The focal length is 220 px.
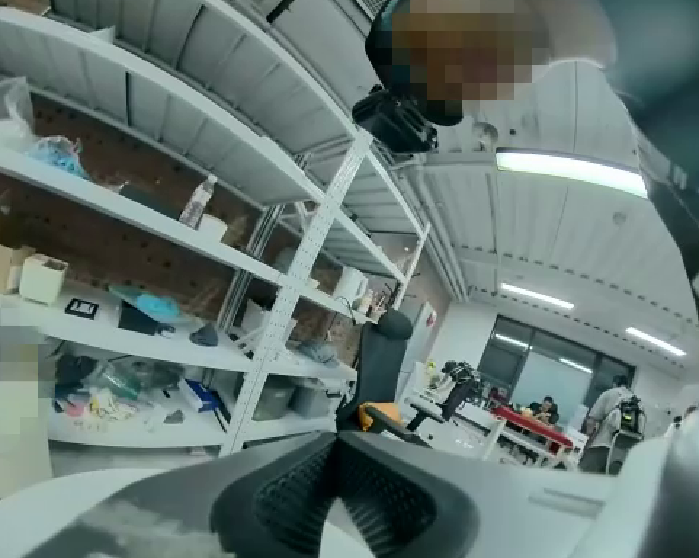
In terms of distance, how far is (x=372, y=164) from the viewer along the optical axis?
1201 mm

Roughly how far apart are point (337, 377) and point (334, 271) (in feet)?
3.226

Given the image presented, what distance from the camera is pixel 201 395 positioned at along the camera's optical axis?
0.864 m

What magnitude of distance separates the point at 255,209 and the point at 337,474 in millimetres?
1510

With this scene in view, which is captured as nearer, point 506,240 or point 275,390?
point 275,390

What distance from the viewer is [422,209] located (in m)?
2.427

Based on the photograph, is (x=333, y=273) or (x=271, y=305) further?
(x=333, y=273)

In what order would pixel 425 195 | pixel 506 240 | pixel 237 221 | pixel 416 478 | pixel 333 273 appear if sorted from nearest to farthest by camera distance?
pixel 416 478, pixel 237 221, pixel 333 273, pixel 425 195, pixel 506 240

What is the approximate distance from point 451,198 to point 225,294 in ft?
8.534

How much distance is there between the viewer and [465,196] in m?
2.400

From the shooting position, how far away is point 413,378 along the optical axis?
2.394m

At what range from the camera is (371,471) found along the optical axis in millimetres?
67

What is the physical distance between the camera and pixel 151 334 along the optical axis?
0.592 m

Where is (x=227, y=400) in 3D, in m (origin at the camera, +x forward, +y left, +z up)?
(1.067, 0.737, -0.718)

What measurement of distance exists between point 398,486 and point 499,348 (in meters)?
5.182

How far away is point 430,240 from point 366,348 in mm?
2317

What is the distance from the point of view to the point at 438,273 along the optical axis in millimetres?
3874

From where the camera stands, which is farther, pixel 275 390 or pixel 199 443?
pixel 275 390

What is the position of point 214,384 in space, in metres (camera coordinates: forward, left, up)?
(1.160, 0.884, -0.668)

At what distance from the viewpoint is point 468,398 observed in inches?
149.39

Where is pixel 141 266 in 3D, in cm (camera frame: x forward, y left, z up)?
(90.6, 111.4, 11.7)

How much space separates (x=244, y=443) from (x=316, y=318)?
1160 mm

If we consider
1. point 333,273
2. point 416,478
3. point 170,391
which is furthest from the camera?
point 333,273
